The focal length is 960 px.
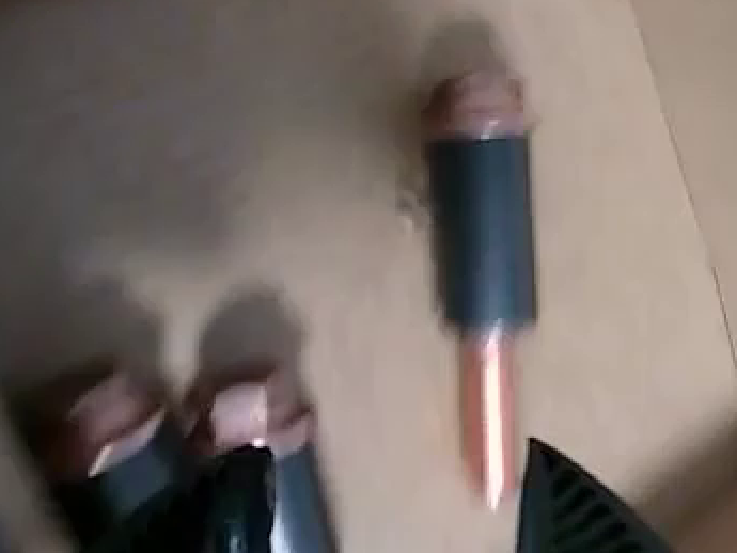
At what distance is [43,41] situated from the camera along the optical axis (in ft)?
0.481

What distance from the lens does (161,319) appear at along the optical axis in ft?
0.517

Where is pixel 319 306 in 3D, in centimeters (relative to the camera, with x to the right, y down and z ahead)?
(-0.9, 0.5, 17.0)

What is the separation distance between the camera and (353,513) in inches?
6.94

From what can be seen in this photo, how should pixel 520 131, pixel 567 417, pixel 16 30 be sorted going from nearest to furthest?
pixel 16 30, pixel 520 131, pixel 567 417

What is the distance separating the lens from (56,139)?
0.148 m

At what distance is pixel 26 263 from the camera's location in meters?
0.147

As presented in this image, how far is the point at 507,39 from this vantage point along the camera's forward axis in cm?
18.3

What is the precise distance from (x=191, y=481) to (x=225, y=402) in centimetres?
3.2

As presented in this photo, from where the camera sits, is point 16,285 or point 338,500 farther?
point 338,500

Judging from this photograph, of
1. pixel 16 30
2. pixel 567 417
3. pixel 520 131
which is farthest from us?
pixel 567 417

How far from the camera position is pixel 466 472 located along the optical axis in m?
0.187

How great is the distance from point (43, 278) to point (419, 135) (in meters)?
0.071

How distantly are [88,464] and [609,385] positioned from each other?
0.366ft

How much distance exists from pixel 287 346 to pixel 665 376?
0.090 m

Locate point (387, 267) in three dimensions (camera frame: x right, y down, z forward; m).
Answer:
(0.004, -0.002, 0.176)

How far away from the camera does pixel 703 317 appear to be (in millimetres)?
214

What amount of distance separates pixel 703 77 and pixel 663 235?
3.4 centimetres

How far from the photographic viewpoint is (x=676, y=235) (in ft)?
0.683

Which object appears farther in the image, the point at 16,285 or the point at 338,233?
the point at 338,233

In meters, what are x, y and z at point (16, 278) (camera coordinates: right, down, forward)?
(-0.053, 0.000, 0.147)

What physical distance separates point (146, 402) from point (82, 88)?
4.9 cm

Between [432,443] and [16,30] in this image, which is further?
[432,443]
